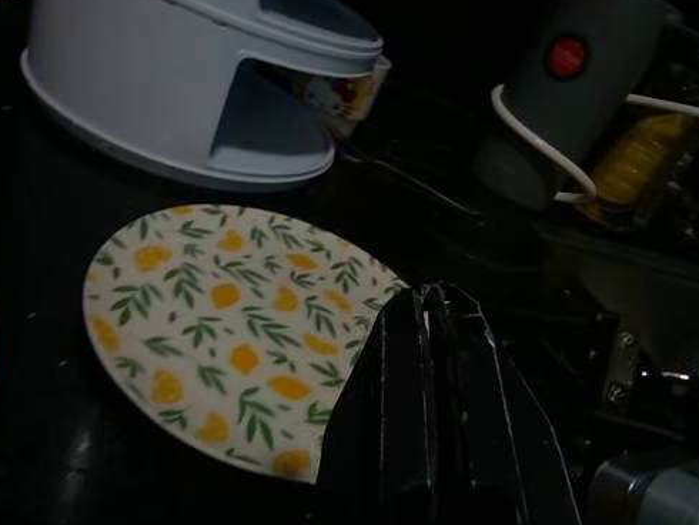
Give me the range from the camera to the surface at (43, 107). Roughly is fine. Say it as you would aloud.
fifteen inches
Guess how far the surface at (695, 207) is from the lens. Roughly is fine. Say it as you would aloud.
twenty-seven inches
Report the depth value at the surface at (594, 246). Roughly is fine. Say it as you would aloud.
twenty-six inches
Between the surface at (34, 373) and the surface at (555, 19), how much farther out is the latter? Roughly is fine. Say it as you would aloud.
twelve inches
Quick one: depth of the surface at (199, 221)? Roughly is fine. Say it as you would aloud.
thirteen inches
I'd like the distance from the camera to the surface at (49, 230). Roughly is fine. Say it as you would aloud.
eleven inches
